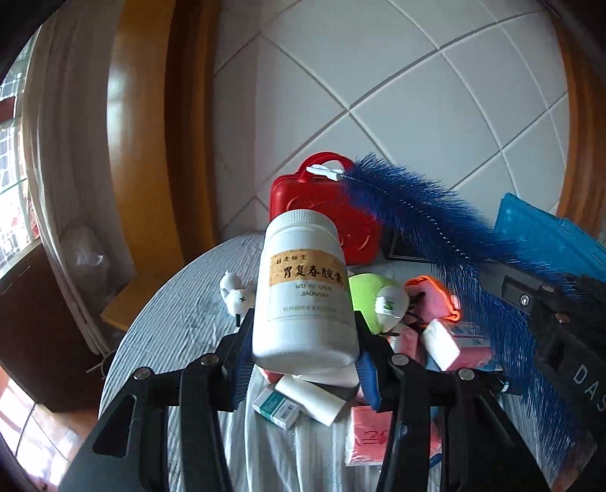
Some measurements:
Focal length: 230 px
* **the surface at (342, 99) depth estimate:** 58.7 centimeters
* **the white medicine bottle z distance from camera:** 8.8 centimeters
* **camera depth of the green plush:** 32.2 centimeters
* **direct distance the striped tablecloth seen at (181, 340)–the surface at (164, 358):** 5.5 centimeters
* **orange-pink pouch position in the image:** (435, 295)
